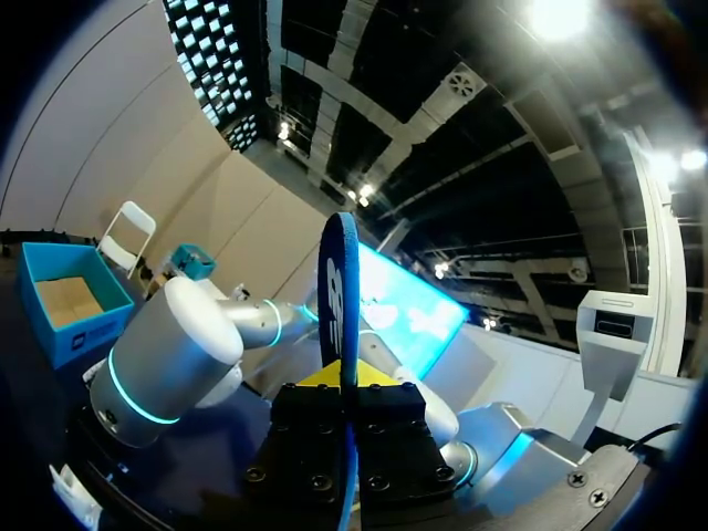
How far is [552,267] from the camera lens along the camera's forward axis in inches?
185.71

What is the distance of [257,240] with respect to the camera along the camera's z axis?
2094mm

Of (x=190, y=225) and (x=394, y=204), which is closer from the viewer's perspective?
(x=190, y=225)

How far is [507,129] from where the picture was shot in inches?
130.74

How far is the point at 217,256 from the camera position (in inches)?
79.54

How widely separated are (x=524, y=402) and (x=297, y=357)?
2.201 m

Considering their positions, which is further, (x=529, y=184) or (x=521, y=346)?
(x=529, y=184)

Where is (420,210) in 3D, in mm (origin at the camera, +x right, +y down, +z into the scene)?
(2086, -1830, 6718)

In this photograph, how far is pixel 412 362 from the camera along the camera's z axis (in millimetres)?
1395

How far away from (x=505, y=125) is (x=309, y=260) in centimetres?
463.1

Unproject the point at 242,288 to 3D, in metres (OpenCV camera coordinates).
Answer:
(-0.921, 0.143, 1.825)

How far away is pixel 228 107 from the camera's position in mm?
5358

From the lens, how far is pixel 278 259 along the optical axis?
2.094m

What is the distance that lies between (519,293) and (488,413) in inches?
314.55

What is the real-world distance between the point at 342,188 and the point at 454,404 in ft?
24.907

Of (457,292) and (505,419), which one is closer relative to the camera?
(505,419)

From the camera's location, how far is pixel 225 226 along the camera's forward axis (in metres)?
2.074

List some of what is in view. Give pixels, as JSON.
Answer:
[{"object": "blue insole", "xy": [340, 278]}]
